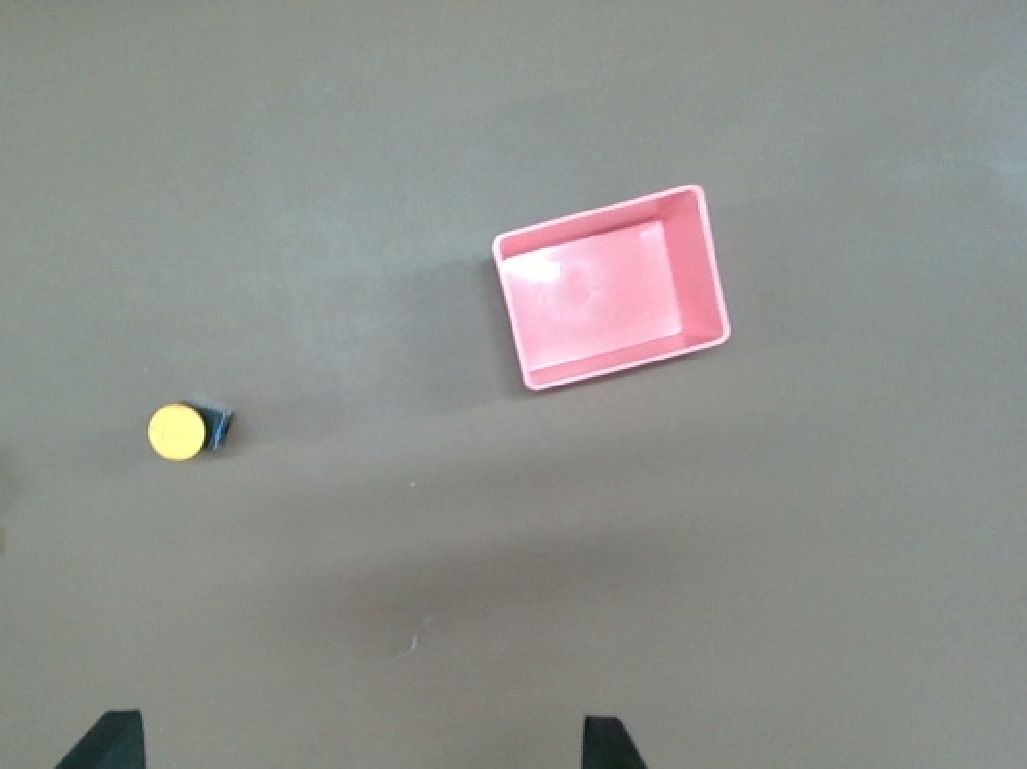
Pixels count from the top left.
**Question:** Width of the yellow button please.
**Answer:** 1.6 in

